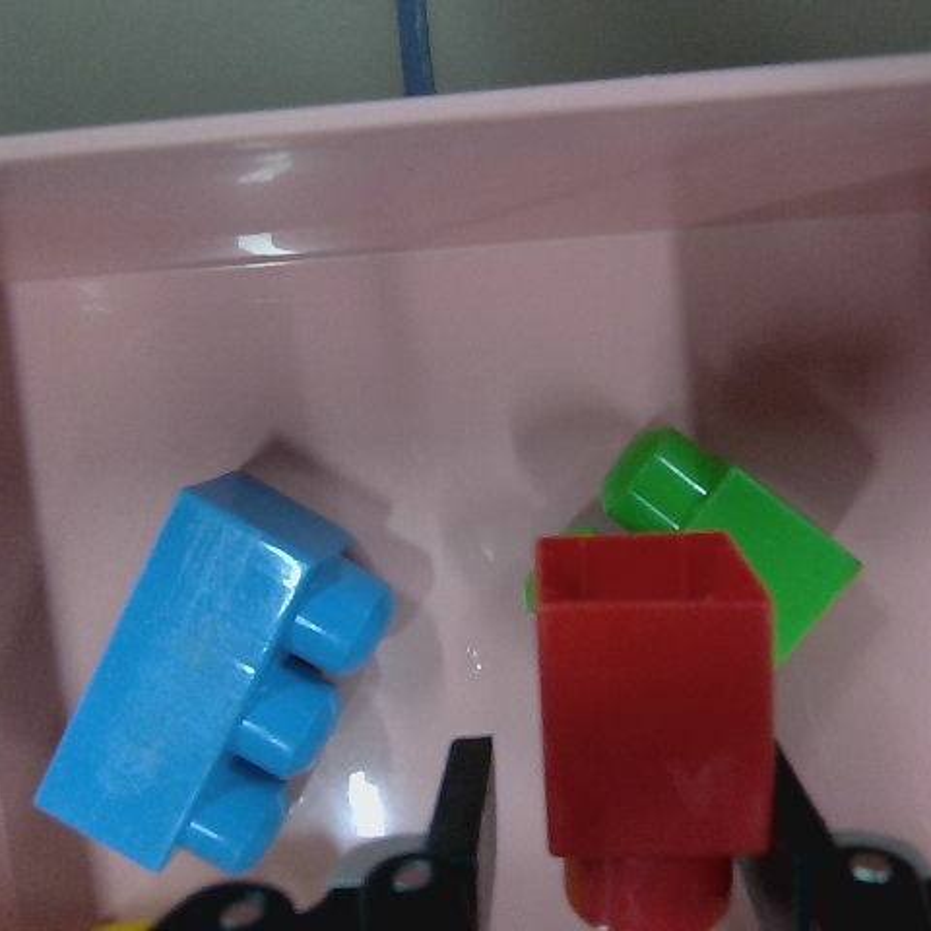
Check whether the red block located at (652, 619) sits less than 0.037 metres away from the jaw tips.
nope

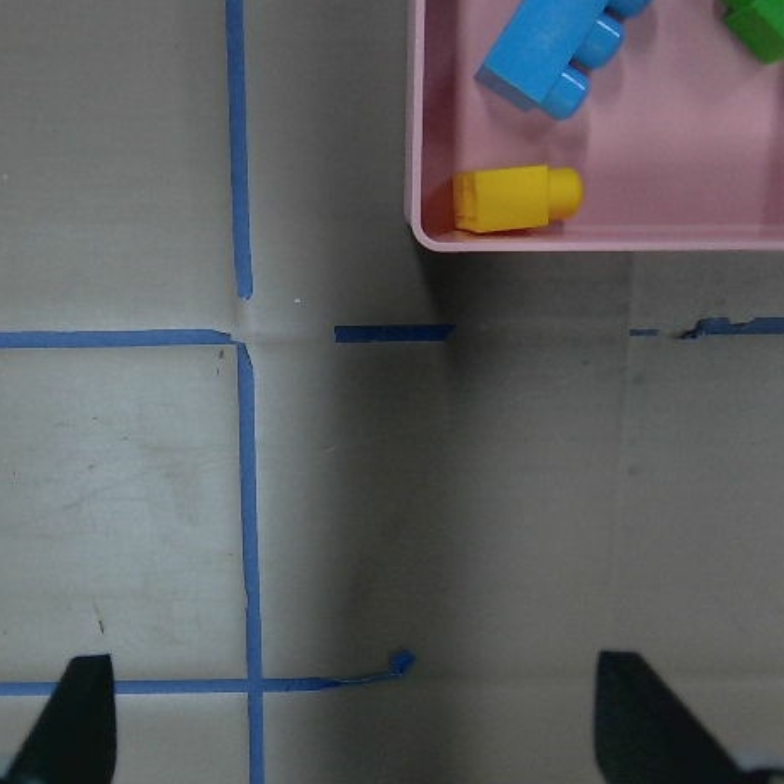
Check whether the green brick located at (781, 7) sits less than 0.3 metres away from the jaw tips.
nope

